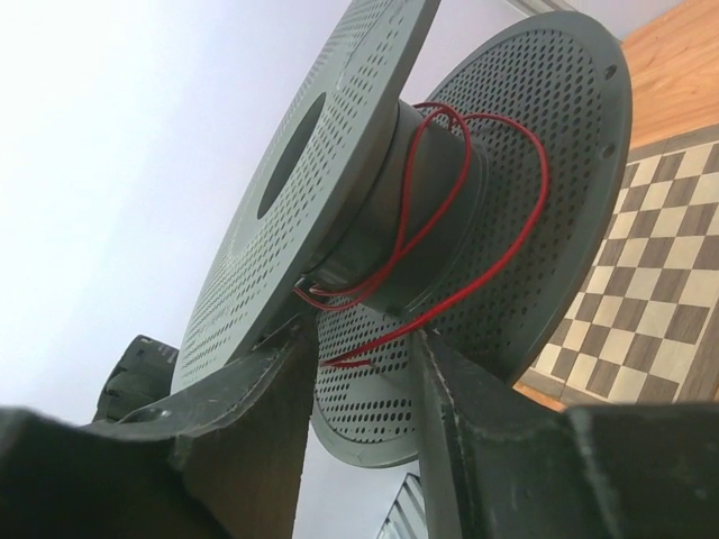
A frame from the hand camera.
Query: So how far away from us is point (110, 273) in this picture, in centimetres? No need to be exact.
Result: 64 cm.
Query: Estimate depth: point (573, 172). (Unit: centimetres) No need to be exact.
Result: 13 cm.
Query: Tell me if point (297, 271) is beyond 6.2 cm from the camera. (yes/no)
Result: Yes.
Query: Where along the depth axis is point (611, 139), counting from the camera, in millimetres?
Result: 121 mm.
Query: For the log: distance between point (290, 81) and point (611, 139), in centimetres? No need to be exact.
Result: 61 cm.
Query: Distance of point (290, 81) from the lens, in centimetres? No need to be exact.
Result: 67 cm.
